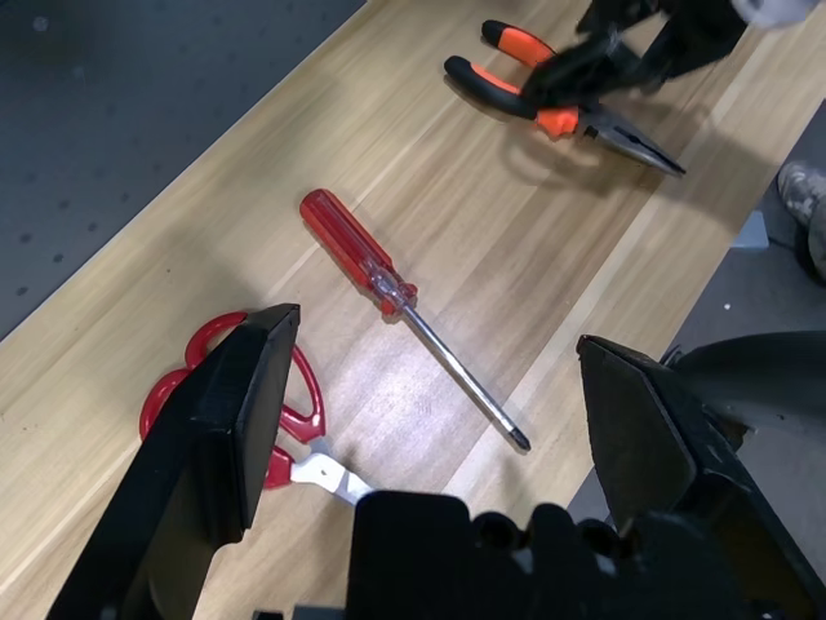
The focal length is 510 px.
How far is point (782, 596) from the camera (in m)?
0.07
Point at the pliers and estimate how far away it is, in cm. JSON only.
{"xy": [600, 123], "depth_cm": 30.0}
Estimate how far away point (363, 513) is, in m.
0.06
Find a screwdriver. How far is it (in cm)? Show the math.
Position in the image: (328, 218)
Edge pixels: (307, 197), (529, 447)
Apparent span = √((529 − 307)² + (447 − 197)²) = 334 px
Physical span ≈ 18.3 cm
Distance = focal length × physical span / apparent span = 510 × 18.3 / 334 = 27.9 cm
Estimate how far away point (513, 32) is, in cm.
32.6
